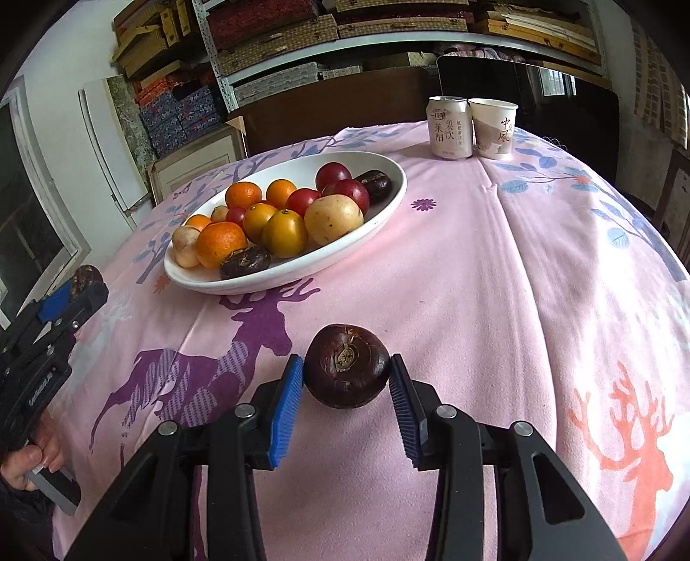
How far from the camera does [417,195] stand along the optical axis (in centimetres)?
25.9

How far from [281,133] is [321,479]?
1.222 meters

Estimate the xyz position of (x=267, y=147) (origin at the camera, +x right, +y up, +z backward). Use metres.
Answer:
(-0.361, 0.663, -1.036)

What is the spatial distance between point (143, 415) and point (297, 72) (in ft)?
4.119

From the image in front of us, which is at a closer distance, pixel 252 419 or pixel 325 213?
pixel 252 419

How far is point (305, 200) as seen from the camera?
0.686ft

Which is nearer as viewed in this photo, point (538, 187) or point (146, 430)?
point (146, 430)

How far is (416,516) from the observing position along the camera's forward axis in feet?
0.269

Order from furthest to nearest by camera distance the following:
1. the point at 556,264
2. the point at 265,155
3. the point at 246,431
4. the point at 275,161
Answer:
1. the point at 265,155
2. the point at 275,161
3. the point at 556,264
4. the point at 246,431

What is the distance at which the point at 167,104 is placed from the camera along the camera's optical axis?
905mm

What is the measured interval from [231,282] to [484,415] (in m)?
0.164

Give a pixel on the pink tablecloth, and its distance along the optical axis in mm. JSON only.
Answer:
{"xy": [517, 302], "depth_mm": 145}

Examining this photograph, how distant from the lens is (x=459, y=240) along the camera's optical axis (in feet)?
0.647

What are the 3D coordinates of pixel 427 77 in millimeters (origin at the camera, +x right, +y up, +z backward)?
(320, 865, -760)

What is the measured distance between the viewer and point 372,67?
0.833m

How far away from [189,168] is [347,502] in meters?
1.428

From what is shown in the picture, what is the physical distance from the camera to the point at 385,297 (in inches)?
6.84

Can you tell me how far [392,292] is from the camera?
0.176 m
